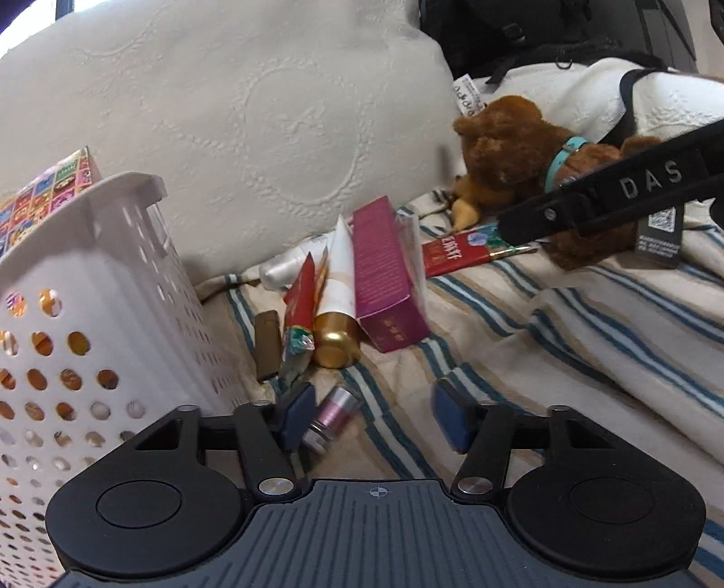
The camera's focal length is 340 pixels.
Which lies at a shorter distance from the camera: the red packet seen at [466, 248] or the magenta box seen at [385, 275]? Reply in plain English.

The magenta box is closer.

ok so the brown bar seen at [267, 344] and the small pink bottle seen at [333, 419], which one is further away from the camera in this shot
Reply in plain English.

Farther: the brown bar

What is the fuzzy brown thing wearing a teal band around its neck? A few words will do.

a plush toy animal

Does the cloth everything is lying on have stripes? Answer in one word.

Yes

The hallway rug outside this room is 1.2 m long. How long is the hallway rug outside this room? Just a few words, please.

1.2 m long

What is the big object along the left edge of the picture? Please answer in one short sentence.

It is a white plastic basket with holes in its sides.

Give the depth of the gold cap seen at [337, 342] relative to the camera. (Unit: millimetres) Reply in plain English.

222 mm, roughly.

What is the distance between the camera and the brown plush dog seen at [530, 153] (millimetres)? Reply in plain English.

It's 262 mm away.

